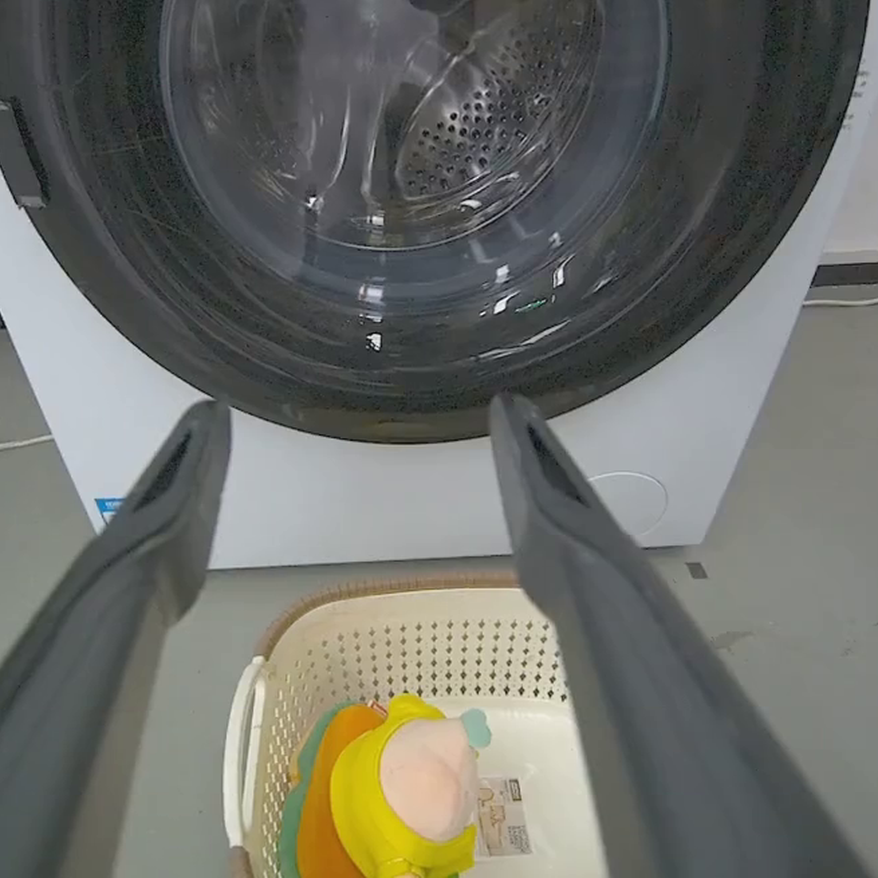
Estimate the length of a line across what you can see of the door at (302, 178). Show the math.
Actual size ≈ 47.8 cm
Edges: (10, 178), (817, 178)
Apparent size = 817 − 10 = 807 px
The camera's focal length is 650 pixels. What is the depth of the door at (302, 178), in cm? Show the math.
Distance = focal length × actual size ÷ apparent size = 650 × 47.8 ÷ 807 = 38.5 cm
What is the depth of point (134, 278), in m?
0.43
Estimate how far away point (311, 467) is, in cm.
58.1
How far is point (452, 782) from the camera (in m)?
0.40
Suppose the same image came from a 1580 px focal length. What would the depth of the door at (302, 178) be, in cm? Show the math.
Distance = focal length × actual size ÷ apparent size = 1580 × 47.8 ÷ 807 = 93.6 cm
